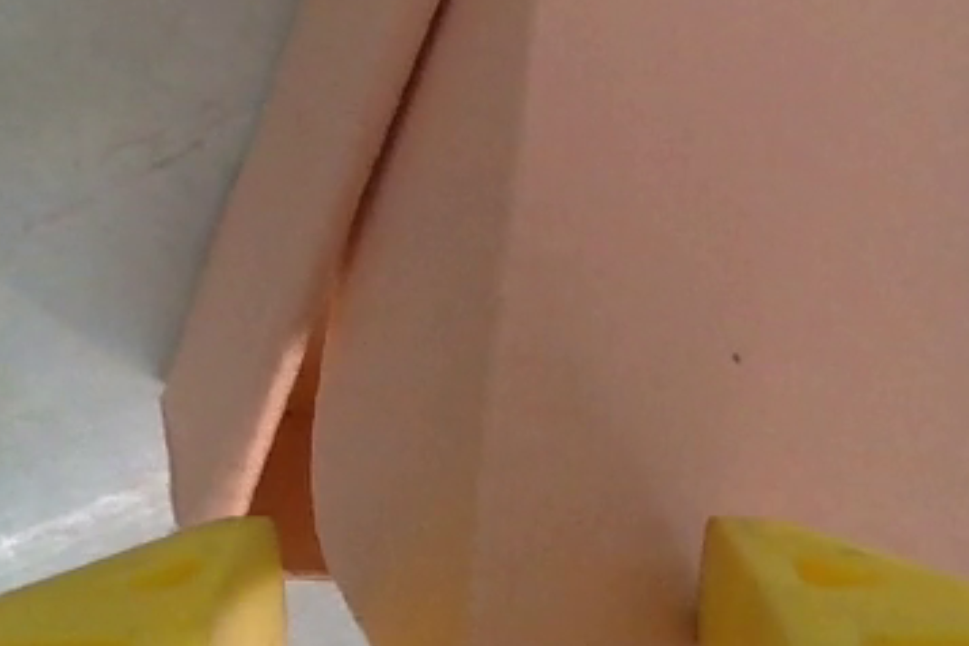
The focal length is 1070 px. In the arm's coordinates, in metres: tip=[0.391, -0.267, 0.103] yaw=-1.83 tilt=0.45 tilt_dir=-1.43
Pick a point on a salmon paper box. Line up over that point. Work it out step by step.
Salmon paper box: at (799, 196)
Going straight down, the gripper lands at: (493, 575)
Error right in the picture ≈ 0.045 m
Error up in the picture ≈ 0.023 m
Picture right, in the arm's axes = (cos(yaw), sin(yaw)) = (cos(-1.83), sin(-1.83)) = (-0.256, -0.967)
Picture up, in the arm's axes = (-sin(yaw), cos(yaw)) = (0.967, -0.256)
Move = error right × picture right + error up × picture up = 0.045 × (-0.256, -0.967) + 0.023 × (0.967, -0.256) = (0.011, -0.049) m
New position = tip + move = (0.391, -0.267) + (0.011, -0.049) = (0.402, -0.316) m
Length of the move = √(0.011² + (-0.049)²) = 0.050 m
Lined up to begin with (within 0.02 m)? 0.050 ≥ 0.02, so no
